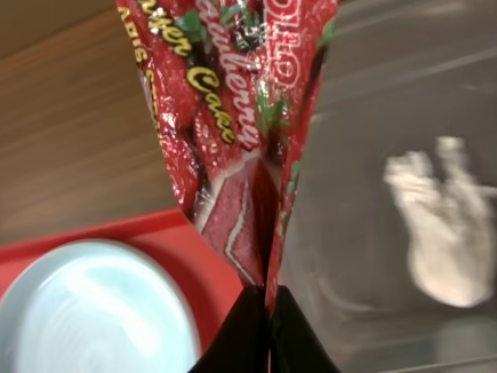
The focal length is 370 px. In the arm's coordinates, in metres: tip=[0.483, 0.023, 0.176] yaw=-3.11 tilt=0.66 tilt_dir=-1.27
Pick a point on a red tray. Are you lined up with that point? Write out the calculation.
Red tray: pixel (160, 233)
Spot straight below the gripper: (315, 265)
Gap right in the picture ≈ -0.124 m
Gap up in the picture ≈ 0.022 m
Picture right, in the arm's axes = (cos(yaw), sin(yaw)) = (cos(-3.11), sin(-3.11)) = (-1.000, -0.032)
Picture up, in the arm's axes = (-sin(yaw), cos(yaw)) = (0.032, -1.000)
Move = gap right × picture right + gap up × picture up = -0.124 × (-1.000, -0.032) + 0.022 × (0.032, -1.000) = (0.125, -0.018) m
Target = tip + move = (0.483, 0.023) + (0.125, -0.018) = (0.608, 0.005) m
Distance to move = √(0.125² + (-0.018)²) = 0.126 m
Lined up (within 0.02 m)? 0.126 ≥ 0.02, so no
